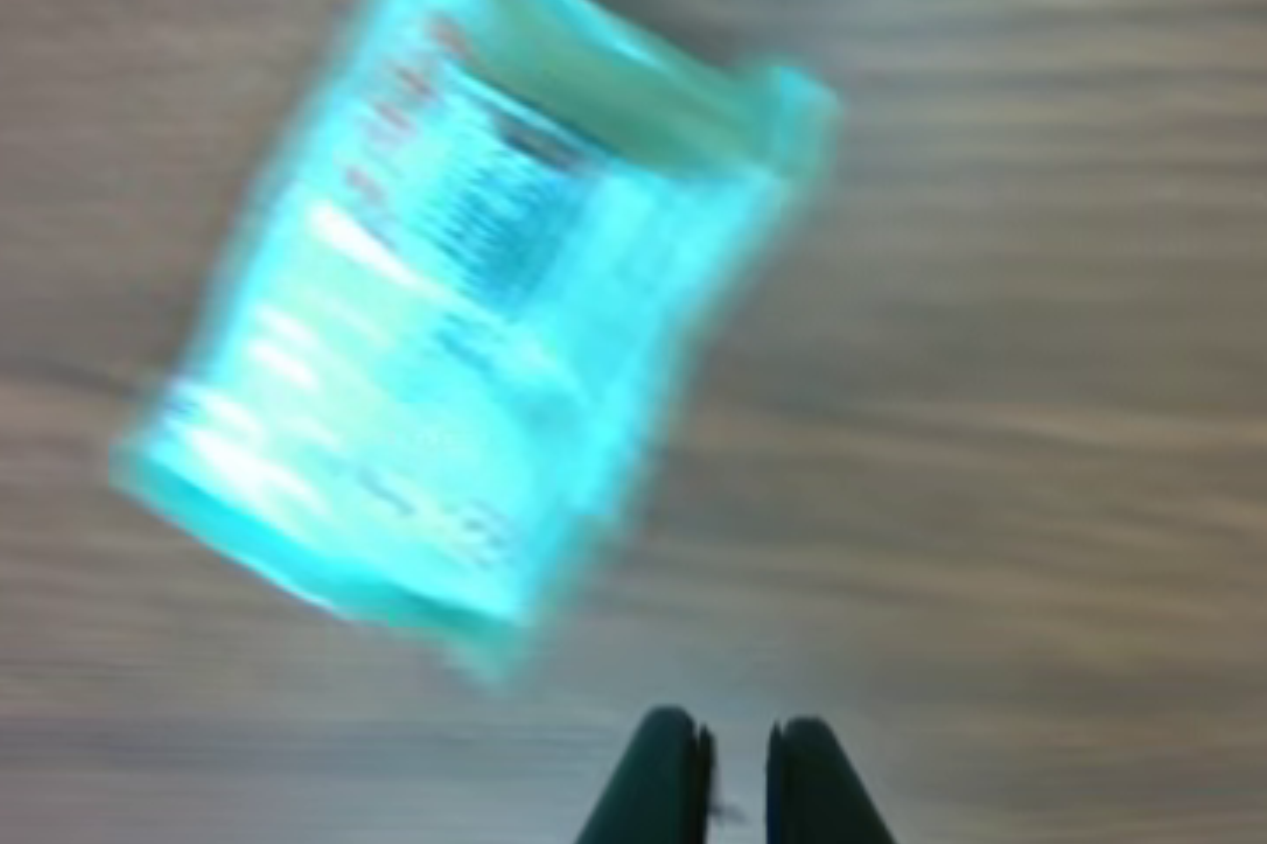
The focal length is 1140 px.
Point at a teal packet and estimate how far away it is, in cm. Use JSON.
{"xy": [537, 180], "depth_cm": 18.4}
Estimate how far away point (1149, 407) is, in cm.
22.9
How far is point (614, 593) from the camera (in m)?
0.226
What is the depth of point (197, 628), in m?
0.218
